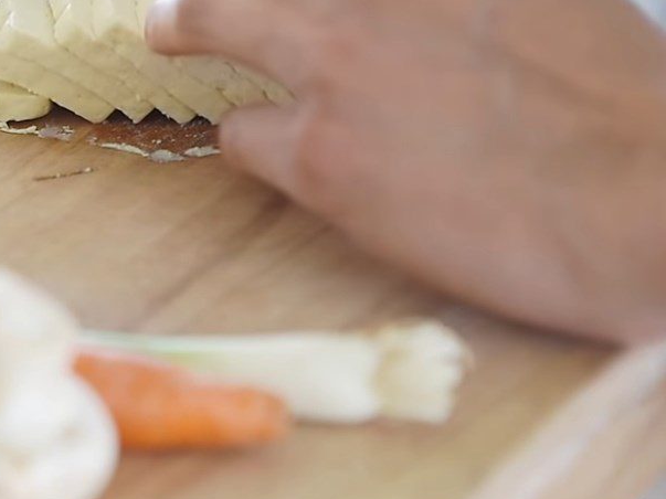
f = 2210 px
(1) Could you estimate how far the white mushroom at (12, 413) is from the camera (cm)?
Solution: roughly 47.1 centimetres
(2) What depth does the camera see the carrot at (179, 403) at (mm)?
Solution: roughly 501 millimetres
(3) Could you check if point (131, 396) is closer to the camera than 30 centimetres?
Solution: nope
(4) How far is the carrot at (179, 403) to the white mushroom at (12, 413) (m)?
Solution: roughly 0.046 metres
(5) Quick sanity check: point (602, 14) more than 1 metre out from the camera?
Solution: nope
